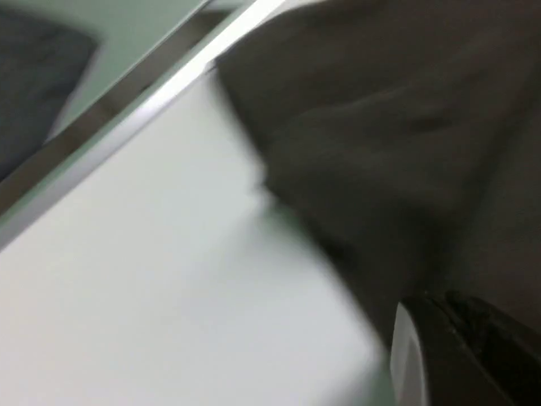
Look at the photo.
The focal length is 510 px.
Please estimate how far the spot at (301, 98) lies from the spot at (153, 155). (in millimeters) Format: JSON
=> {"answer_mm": 60}
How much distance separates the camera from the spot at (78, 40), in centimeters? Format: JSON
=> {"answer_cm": 20.5}
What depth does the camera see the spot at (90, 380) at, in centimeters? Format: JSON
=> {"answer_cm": 17.5}
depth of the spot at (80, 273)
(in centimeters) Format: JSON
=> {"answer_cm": 18.5}
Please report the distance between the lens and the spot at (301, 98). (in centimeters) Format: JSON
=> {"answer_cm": 18.1}
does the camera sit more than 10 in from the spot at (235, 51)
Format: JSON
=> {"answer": false}
